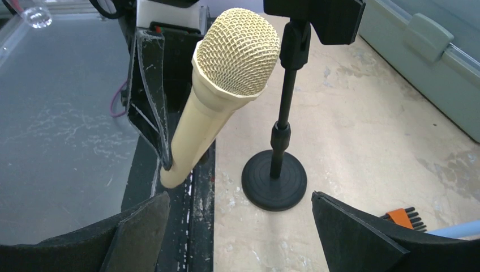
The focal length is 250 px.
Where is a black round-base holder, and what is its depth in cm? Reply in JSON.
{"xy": [275, 195], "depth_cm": 39.1}
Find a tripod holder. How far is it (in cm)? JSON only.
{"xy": [274, 175], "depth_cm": 39.7}
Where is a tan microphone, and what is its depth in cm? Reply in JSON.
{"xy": [237, 51], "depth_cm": 12.8}
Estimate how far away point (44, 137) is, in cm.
47.7
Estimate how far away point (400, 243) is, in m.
0.066
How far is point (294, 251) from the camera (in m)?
0.356
